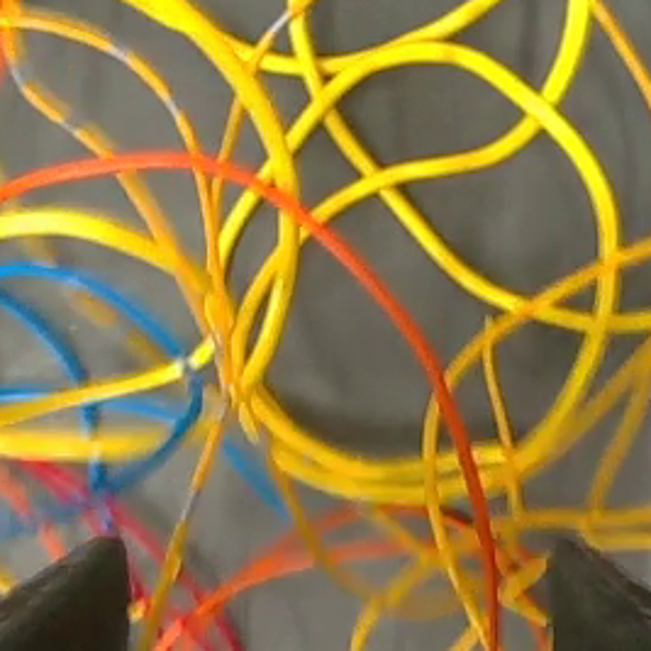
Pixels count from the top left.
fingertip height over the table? Approx. 0.030 metres.
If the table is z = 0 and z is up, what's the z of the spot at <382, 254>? Approx. 0.000 metres.
